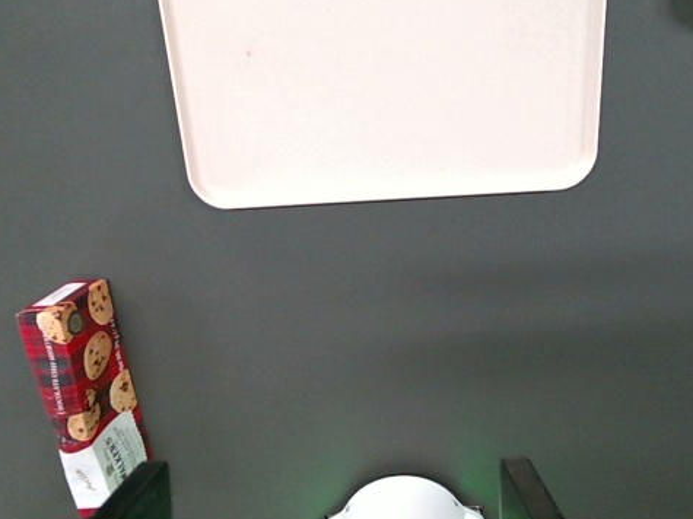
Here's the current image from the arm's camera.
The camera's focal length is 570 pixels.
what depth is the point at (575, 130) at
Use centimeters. ~52.1 cm.
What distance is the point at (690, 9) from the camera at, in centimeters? ~48.7 cm.
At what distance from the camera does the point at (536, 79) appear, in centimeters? ~51.1 cm.
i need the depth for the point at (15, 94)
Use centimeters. ~54.4 cm.
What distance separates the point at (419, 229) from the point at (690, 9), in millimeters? ~306 mm.
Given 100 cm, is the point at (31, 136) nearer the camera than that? Yes.
